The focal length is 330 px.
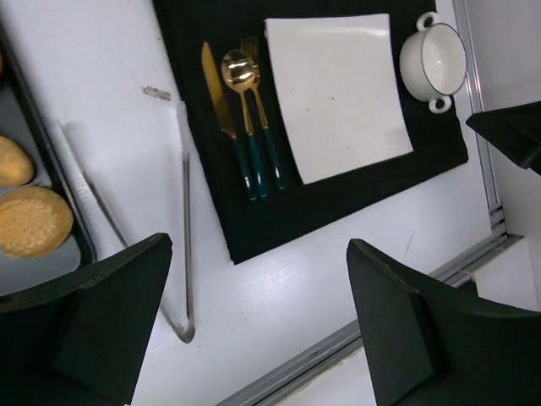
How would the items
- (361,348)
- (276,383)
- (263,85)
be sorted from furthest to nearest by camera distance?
1. (361,348)
2. (276,383)
3. (263,85)

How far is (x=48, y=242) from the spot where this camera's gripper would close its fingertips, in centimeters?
25.0

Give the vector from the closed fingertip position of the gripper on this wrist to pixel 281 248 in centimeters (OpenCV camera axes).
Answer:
(2.0, 4.0, 30.2)

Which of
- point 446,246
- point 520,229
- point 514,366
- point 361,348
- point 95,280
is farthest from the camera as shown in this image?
point 520,229

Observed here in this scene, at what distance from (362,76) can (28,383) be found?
507 mm

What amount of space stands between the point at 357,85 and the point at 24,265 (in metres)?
0.465

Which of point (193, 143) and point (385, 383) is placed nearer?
point (385, 383)

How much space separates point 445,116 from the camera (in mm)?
572

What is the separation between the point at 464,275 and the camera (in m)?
0.615

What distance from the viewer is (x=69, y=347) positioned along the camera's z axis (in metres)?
0.079

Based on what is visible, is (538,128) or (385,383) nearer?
(385,383)

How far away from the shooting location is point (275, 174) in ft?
1.400

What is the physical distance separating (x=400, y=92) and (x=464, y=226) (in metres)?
0.289

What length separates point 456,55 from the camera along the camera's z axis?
524 millimetres

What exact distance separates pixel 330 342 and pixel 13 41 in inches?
20.73

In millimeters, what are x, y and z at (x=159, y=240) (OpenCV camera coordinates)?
(-47, 15, 140)

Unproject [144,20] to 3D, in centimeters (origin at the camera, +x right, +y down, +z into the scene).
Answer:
(-14.0, -20.6, 36.5)

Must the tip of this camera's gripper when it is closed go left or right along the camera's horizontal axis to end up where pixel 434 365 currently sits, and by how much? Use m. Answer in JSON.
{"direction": "right", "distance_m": 0.040}

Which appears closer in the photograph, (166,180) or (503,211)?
(166,180)

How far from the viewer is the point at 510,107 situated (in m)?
0.315

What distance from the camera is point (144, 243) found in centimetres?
13.4

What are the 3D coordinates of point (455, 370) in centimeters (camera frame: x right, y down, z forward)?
(3.5, 3.1, 6.2)

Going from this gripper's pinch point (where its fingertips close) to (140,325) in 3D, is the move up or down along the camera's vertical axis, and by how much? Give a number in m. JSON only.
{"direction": "down", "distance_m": 0.027}

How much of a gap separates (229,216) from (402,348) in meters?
0.334

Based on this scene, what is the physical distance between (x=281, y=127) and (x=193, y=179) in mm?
130

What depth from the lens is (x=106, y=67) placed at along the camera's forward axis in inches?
13.80

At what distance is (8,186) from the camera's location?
304 millimetres
